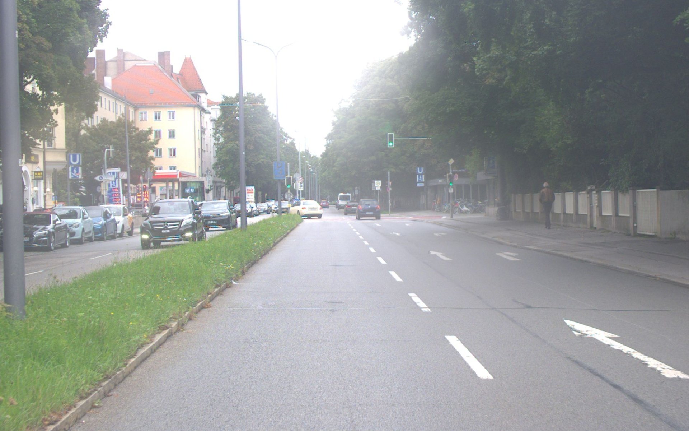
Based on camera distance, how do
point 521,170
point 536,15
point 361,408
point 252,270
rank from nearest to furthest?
point 361,408 → point 252,270 → point 536,15 → point 521,170

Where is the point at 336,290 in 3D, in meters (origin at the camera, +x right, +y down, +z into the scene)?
(-0.10, 1.30, 20.33)

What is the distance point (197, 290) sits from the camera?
53.0 ft

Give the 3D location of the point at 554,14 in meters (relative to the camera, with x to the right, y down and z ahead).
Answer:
(5.57, -5.14, 32.32)

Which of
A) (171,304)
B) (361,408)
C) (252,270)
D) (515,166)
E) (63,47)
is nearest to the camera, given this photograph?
(361,408)

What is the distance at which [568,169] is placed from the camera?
53813mm

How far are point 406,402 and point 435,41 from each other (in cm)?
4932

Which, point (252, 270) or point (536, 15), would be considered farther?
point (536, 15)

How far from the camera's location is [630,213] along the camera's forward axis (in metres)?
43.7

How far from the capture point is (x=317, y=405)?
30.3 ft

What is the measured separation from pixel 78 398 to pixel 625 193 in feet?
123

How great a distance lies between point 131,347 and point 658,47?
23.4 meters

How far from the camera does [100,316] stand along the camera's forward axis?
36.3 ft

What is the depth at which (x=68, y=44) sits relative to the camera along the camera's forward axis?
4229 cm

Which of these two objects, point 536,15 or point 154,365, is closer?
point 154,365

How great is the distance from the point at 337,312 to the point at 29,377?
856cm

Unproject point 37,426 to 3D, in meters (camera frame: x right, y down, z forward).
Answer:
(-1.81, 1.27, 7.32)

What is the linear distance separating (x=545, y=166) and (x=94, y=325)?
49.3 meters

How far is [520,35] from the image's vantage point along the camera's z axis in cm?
3480

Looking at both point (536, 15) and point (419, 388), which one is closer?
point (419, 388)

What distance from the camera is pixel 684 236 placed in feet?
118

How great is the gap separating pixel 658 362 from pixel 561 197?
39234 mm

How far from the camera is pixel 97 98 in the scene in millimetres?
51901
